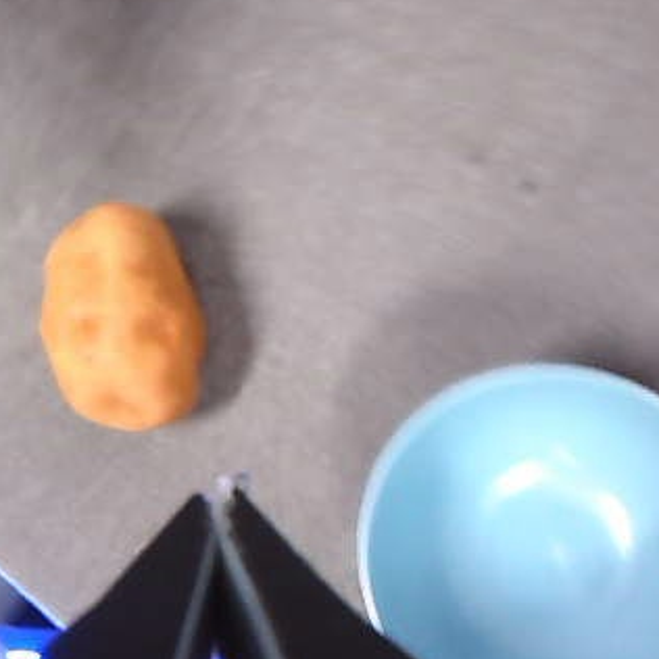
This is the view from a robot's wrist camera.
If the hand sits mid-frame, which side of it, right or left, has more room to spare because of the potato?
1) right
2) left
1
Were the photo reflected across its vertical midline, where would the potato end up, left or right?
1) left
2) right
2
